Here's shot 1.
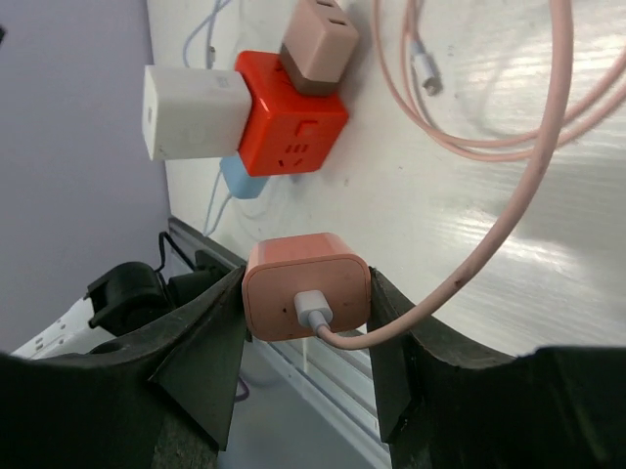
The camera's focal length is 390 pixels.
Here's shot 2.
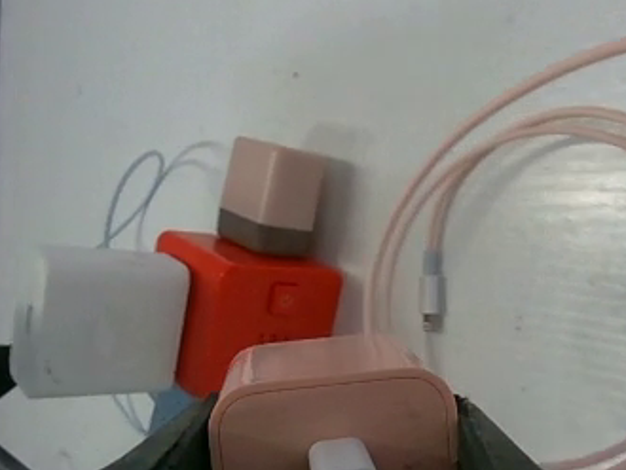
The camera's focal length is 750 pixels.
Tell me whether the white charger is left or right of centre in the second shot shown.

left

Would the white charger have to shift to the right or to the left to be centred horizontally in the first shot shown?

right

